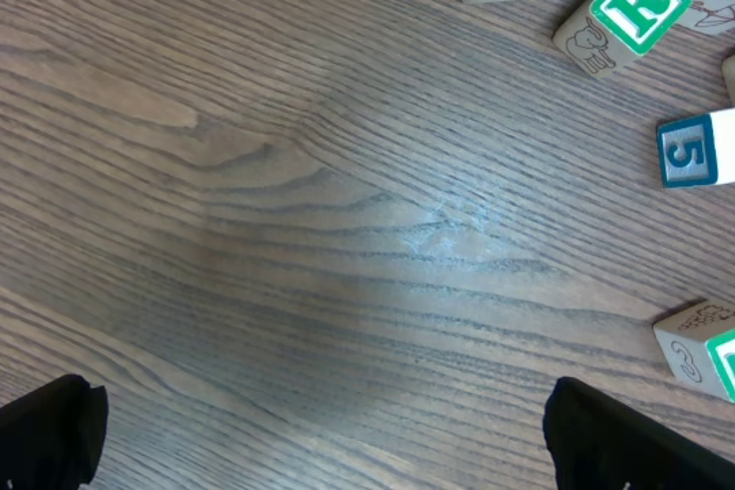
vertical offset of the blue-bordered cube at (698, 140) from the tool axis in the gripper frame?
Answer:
Up: 3.1cm
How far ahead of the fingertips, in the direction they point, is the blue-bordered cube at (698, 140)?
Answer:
Approximately 11.6cm
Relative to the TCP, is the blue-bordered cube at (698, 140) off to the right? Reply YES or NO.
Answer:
YES
